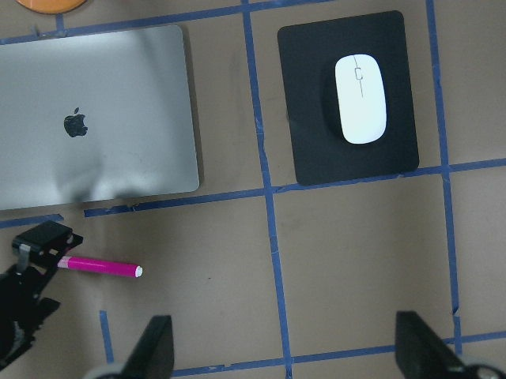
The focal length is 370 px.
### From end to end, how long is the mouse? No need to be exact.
111 millimetres

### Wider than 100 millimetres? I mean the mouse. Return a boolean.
False

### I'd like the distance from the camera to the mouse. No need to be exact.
459 millimetres

